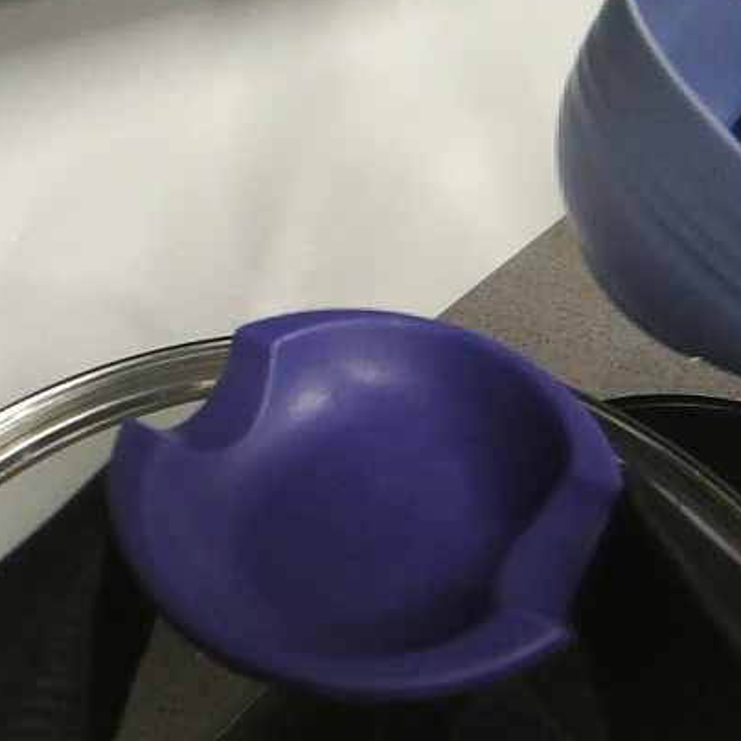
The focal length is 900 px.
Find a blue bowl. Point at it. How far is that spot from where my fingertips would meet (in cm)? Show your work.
Where the fingertips would meet: pixel (373, 520), depth ≈ 11.6 cm
Blue bowl: pixel (372, 521), depth ≈ 11.1 cm
Forward = object depth - fingertip depth = 11.1 - 11.6 = -0.5 cm
Right of the fingertips ≈ 0.0 cm
Down from the fingertips ≈ -0.2 cm
Total distance = √(forward² + right² + down²) = √((-0.5)² + 0.0² + (-0.2)²) = 0.5 cm
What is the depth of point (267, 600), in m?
0.101
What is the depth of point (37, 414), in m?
0.182
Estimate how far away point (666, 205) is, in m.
0.233
